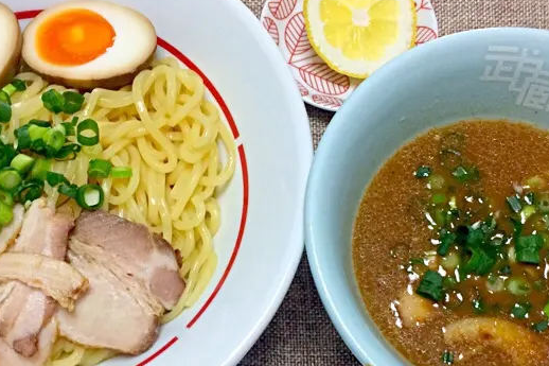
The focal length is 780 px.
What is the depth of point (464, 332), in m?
0.268
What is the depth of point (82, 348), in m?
0.288
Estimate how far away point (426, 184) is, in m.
0.283
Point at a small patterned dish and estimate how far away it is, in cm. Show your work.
Location: (300, 48)
Edge pixels: (272, 39), (436, 18)
Span in the image = √((436 − 272)² + (39 − 18)²) = 165 px
Actual span ≈ 7.4 cm
Depth = focal length × actual span / span in the image = 780 × 7.4 / 165 = 35.0 cm
